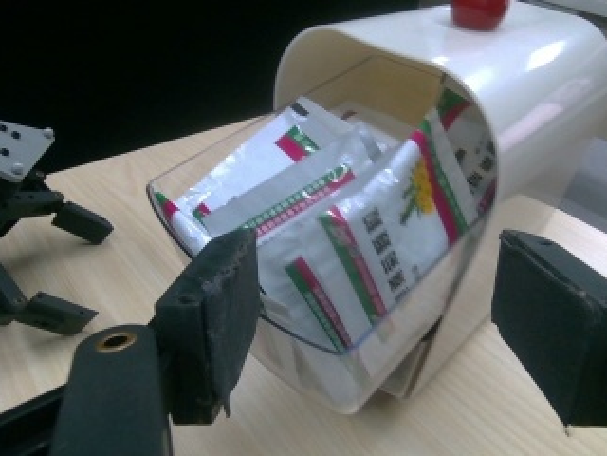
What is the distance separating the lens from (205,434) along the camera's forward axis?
24.9 cm

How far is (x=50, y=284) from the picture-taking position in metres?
0.334

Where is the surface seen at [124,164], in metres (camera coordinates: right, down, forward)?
(-0.194, -0.070, 0.468)

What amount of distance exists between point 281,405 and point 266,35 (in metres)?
0.904

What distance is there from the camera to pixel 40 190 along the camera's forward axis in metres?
0.343

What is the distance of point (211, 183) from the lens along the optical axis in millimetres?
193

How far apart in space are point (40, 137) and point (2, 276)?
0.295ft

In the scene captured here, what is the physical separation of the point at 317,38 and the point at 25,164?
0.630 feet

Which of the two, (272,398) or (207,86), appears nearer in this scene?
(272,398)

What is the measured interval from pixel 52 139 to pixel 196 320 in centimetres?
27.5

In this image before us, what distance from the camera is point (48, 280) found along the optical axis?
337 millimetres

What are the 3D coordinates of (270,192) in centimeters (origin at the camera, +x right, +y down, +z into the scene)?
(-1.2, -1.3, 15.3)

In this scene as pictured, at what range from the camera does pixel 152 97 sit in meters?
0.859

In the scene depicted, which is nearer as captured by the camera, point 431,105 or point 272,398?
point 431,105

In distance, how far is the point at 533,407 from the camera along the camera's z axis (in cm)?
26.3

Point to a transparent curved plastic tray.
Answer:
(317, 285)

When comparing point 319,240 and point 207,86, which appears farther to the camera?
point 207,86

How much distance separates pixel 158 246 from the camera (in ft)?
1.222
